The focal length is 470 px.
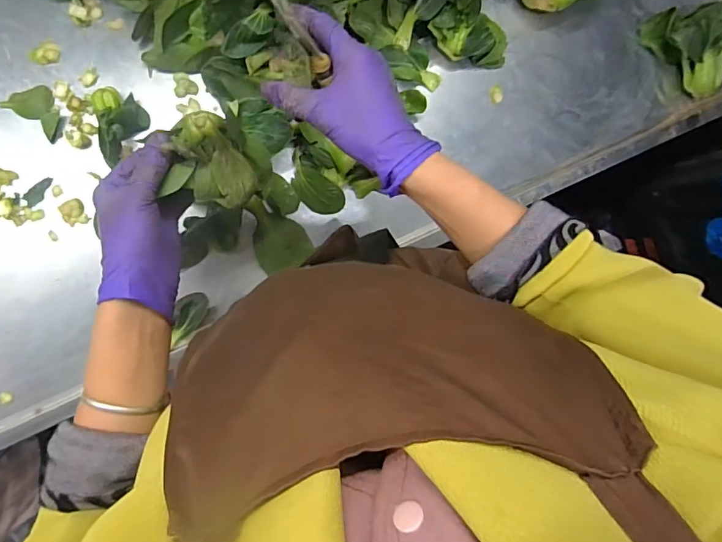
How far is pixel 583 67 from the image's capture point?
2.097 feet

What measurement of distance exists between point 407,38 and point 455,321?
41.8 centimetres

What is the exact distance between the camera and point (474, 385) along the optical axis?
0.224 m

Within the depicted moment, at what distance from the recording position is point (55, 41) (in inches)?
20.02

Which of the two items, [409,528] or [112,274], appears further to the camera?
[112,274]

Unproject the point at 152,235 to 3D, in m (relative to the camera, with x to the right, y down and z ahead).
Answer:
(-0.163, -0.028, 0.355)

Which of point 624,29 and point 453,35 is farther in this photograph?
point 624,29

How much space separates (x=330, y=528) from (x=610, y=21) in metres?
0.706

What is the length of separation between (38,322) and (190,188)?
305 mm

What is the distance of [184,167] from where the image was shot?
0.374 meters

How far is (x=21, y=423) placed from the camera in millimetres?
513

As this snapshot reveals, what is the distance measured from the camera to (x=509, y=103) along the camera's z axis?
0.619 m

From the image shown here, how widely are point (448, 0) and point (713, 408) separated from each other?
509 millimetres

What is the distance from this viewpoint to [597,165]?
2.065 ft

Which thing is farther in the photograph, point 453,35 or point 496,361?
point 453,35

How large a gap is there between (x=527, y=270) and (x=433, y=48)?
14.66 inches

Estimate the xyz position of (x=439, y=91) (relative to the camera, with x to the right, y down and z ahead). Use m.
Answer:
(0.098, -0.229, 0.595)

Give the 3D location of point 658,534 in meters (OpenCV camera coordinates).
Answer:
(0.094, 0.083, 0.171)

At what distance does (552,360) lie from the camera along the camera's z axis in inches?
9.60

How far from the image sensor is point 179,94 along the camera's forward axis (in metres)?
0.538

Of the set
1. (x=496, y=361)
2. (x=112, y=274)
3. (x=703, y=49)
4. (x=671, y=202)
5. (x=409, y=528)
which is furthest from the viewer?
(x=671, y=202)

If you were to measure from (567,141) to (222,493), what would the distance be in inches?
23.69

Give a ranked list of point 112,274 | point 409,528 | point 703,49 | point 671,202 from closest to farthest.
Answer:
point 409,528, point 112,274, point 703,49, point 671,202
